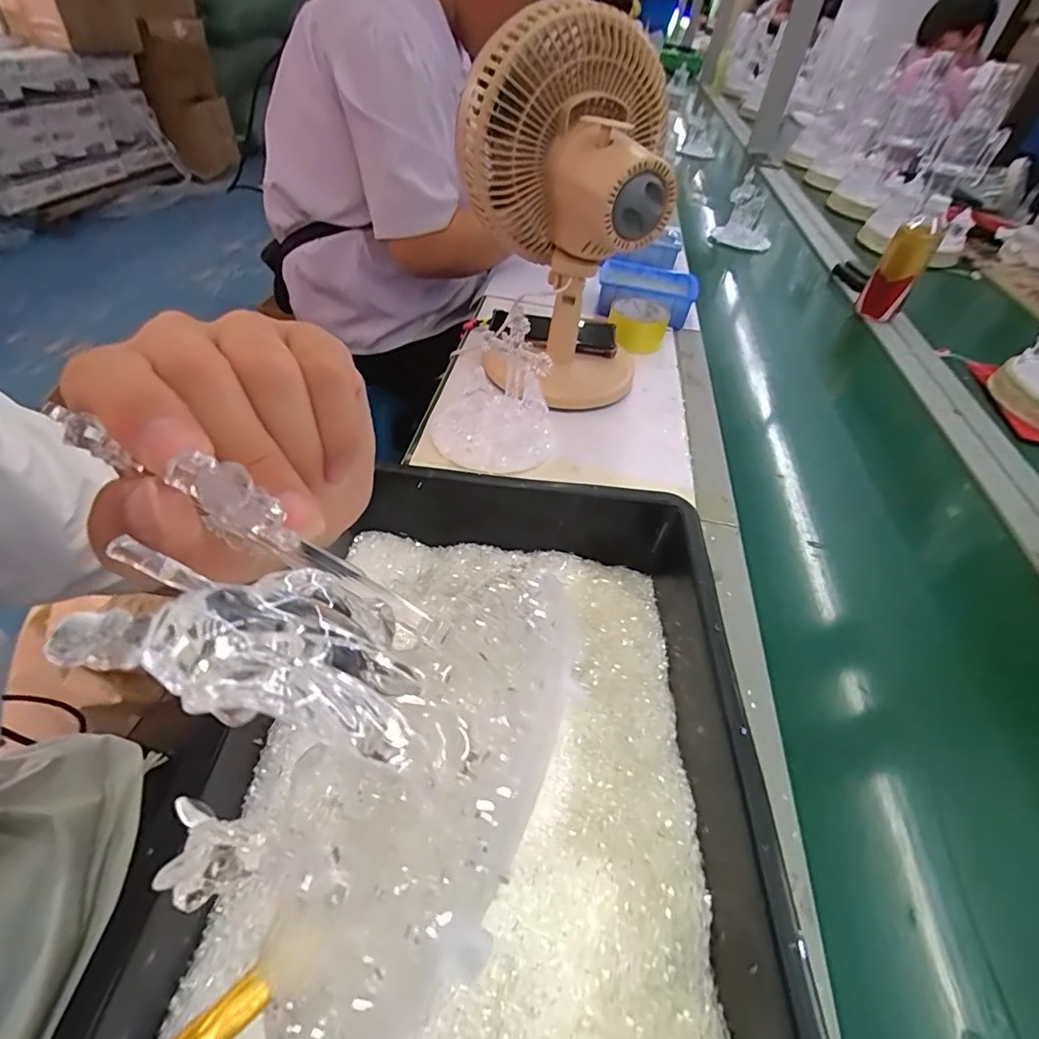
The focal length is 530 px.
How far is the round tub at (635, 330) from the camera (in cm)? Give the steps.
Edge pixels: (607, 318), (669, 318)
Actual size ~ 9.0 cm
Apparent size = 669 - 607 = 62 px
Distance from the camera = focal length * actual size / apparent size = 530 * 9.0 / 62 = 76.9 cm
